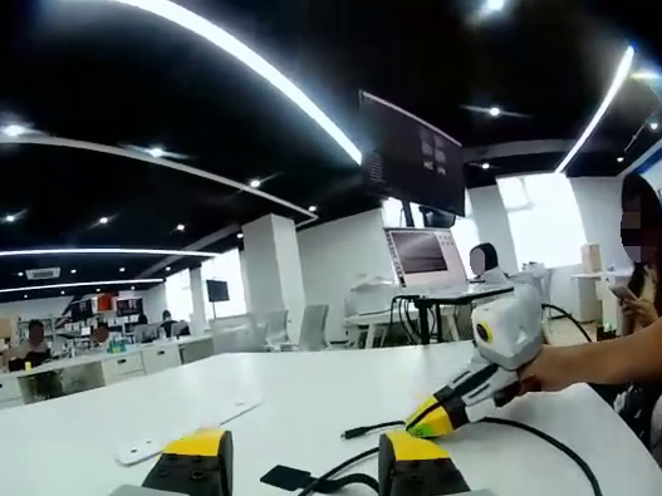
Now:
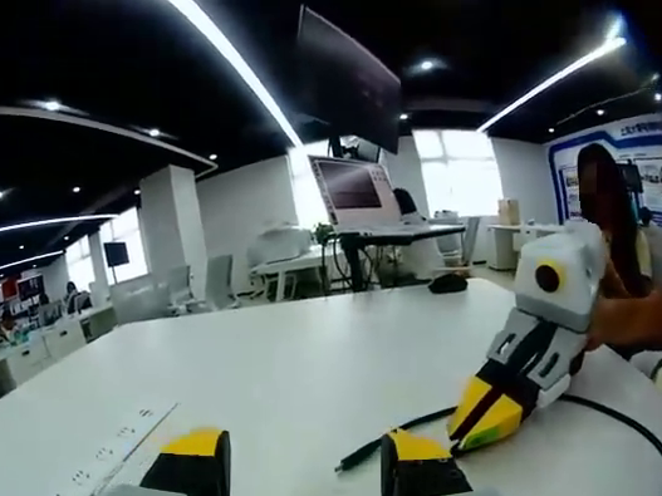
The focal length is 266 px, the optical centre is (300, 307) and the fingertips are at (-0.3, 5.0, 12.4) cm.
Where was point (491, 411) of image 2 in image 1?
[427, 416]
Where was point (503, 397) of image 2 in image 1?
[439, 408]
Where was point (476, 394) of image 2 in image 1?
[425, 406]
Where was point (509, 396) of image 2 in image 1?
[443, 408]
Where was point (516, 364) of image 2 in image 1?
[460, 390]
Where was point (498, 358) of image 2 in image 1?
[451, 385]
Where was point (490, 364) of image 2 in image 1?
[445, 389]
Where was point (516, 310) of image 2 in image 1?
[478, 355]
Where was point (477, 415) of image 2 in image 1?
[419, 419]
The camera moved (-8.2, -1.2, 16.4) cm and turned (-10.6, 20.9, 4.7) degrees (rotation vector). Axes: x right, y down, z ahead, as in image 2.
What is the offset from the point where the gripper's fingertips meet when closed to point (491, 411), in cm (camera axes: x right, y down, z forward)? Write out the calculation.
In image 1: (427, 416)
Lens distortion: too large to triangulate
Depth by eye ≈ 13.7 cm
Right of the camera ≈ 13.2 cm
Down from the camera ≈ 7.2 cm
Offset = (right, down, depth) - fingertips = (13.2, 7.2, 13.7) - (-0.3, 5.0, 12.4) = (13.5, 2.2, 1.3) cm
Between the fingers? no
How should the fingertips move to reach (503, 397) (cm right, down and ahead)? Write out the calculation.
In image 1: (439, 408)
Lens distortion: too large to triangulate
Depth by eye ≈ 13.7 cm
Right of the camera ≈ 14.1 cm
Down from the camera ≈ 6.3 cm
Offset = (right, down, depth) - fingertips = (14.1, 6.3, 13.7) - (-0.3, 5.0, 12.4) = (14.4, 1.3, 1.3) cm
Between the fingers? no
